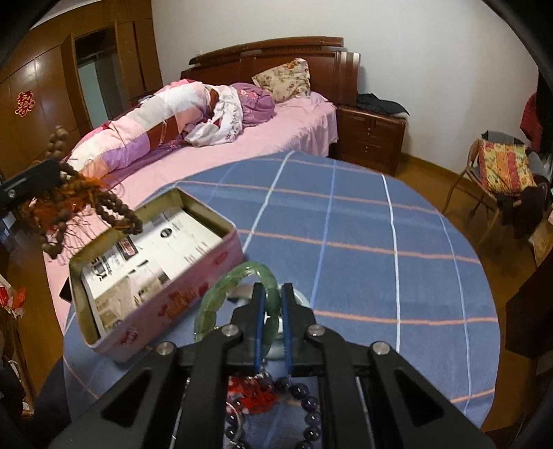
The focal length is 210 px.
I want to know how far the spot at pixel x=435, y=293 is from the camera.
About 17.8cm.

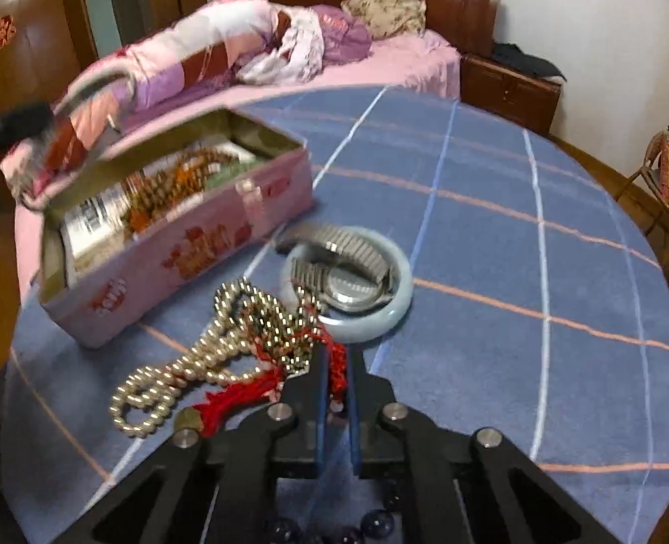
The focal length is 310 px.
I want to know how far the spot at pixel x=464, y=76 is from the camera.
About 123.6cm.

